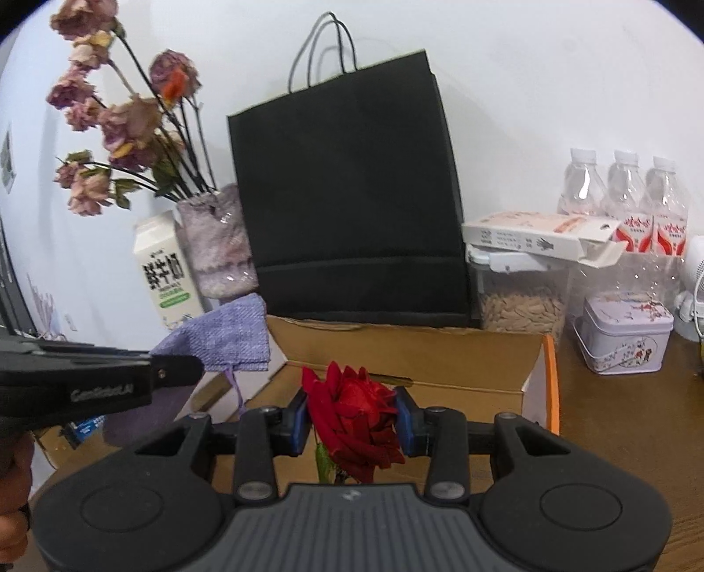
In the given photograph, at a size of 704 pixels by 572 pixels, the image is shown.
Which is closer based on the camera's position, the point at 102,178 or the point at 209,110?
the point at 102,178

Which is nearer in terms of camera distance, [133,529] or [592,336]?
[133,529]

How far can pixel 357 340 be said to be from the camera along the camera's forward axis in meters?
0.345

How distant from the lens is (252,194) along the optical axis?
35.4cm

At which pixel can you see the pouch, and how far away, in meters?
(225, 339), 0.197 meters

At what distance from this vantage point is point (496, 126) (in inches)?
12.45

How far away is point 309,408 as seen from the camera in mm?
113

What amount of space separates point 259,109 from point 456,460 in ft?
1.241

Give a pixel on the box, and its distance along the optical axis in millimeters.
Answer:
(548, 378), 201 millimeters

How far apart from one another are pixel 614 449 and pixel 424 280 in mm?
246

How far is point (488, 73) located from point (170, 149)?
411 mm

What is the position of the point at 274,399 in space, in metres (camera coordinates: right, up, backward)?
(-0.089, -0.094, -0.355)

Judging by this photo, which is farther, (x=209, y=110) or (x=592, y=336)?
(x=209, y=110)

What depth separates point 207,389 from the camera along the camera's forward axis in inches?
12.57

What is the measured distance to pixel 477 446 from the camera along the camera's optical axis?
86 millimetres

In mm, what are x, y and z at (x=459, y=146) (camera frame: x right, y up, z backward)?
(130, 209, -346)

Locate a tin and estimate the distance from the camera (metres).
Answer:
(624,335), 0.241 metres

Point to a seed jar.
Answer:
[522,299]

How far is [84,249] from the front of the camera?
0.764 metres

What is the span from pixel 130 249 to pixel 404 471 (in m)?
0.787

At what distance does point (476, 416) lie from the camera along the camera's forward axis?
10.73 inches
